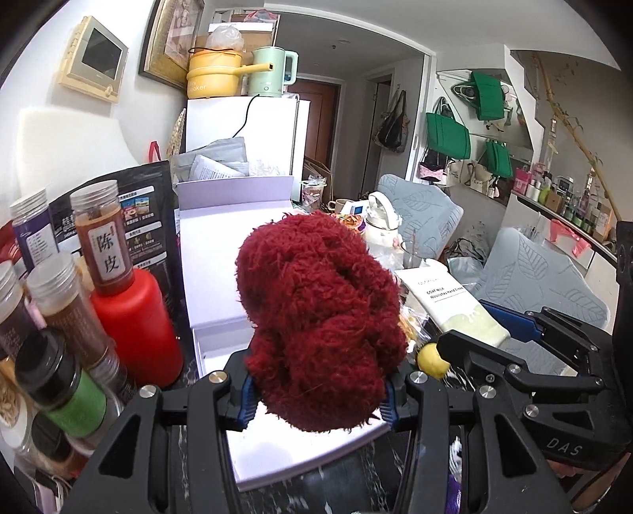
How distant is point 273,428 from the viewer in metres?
0.252

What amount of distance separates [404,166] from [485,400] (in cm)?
214.4

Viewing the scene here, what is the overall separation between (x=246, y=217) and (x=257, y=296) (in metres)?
0.375

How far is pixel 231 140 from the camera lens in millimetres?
494

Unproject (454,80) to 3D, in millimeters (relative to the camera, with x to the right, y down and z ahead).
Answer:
(1227, -1644, 1390)

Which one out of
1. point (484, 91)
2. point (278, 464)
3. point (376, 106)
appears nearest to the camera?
point (278, 464)

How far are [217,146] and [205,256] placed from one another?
0.999 ft

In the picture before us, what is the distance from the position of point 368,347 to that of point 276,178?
42.9 cm

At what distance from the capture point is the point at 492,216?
1.725 metres

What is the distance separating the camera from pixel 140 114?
474 mm

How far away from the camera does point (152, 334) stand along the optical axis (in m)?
0.234

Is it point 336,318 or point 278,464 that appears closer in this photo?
point 336,318

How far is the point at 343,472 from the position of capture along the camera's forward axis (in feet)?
0.688

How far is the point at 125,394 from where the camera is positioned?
18.8 cm

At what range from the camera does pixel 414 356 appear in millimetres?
364

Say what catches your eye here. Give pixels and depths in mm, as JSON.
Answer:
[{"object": "red bottle", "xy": [139, 336], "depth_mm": 215}, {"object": "open lilac box", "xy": [222, 293], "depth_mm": 347}, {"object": "lemon", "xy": [431, 356], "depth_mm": 325}]

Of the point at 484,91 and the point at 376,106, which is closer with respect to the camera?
the point at 484,91

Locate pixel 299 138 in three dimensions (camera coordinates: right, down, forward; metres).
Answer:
(-0.065, -0.543, 0.924)
